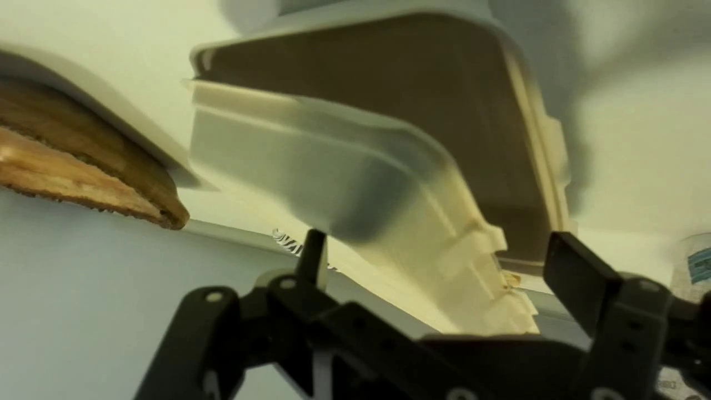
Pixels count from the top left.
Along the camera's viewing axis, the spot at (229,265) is 76.9 centimeters out.
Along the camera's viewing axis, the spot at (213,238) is 80.0 centimeters out.
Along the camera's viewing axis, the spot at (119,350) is 76.1 centimeters out.
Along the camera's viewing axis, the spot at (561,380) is 8.3 centimeters out.
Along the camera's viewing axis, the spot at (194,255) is 80.6 centimeters out.
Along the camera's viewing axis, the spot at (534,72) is 18.4 centimeters out.
